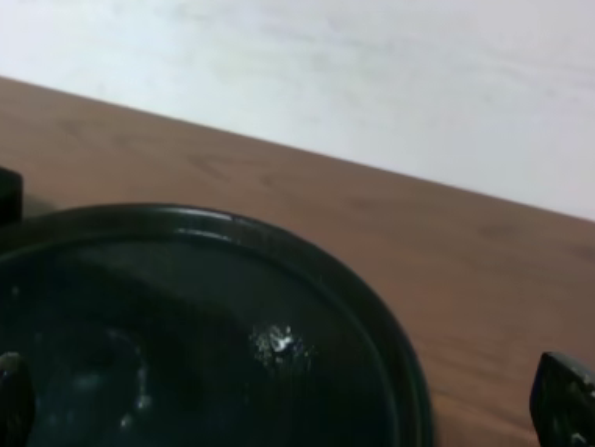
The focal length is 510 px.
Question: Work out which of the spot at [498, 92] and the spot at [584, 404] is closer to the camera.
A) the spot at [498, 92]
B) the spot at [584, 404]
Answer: B

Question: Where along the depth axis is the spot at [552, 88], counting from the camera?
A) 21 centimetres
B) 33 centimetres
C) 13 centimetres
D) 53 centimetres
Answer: D

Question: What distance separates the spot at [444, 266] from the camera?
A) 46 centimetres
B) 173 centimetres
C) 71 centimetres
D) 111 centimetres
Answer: A

